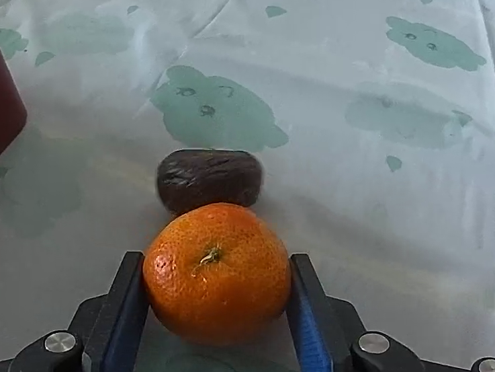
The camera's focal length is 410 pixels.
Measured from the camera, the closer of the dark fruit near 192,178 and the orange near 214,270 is the orange.
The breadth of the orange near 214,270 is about 1.5 in.
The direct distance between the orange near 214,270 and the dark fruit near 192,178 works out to 1.8 in.
